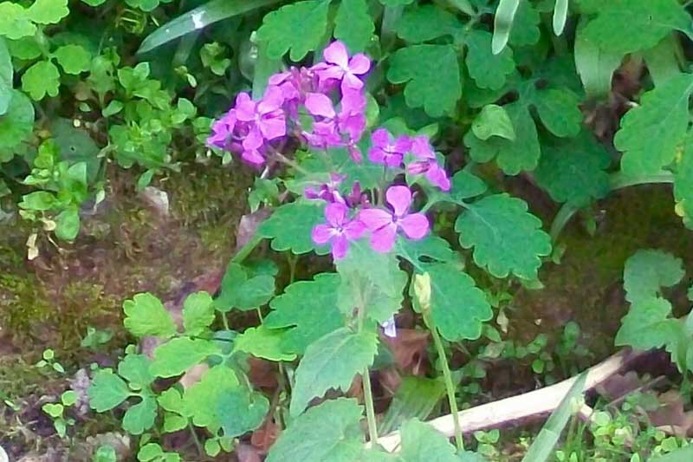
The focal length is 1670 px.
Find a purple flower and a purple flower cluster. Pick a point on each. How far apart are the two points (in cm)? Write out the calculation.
Purple flower: at (393, 220), depth ≈ 66.1 cm
Purple flower cluster: at (287, 104), depth ≈ 68.3 cm
Difference in the image plane ≈ 6.4 cm
Depth difference = 68.3 − 66.1 = 2.2 cm
Straight-line distance = √(difference in the image plane² + depth difference²) = √(6.4² + 2.2²) = 6.8 cm
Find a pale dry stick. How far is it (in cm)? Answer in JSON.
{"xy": [521, 401], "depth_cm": 82.7}
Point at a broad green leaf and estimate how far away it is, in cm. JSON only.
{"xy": [503, 237], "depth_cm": 79.7}
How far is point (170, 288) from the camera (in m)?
0.859
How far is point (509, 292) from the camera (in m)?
0.860
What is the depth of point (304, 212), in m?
0.795
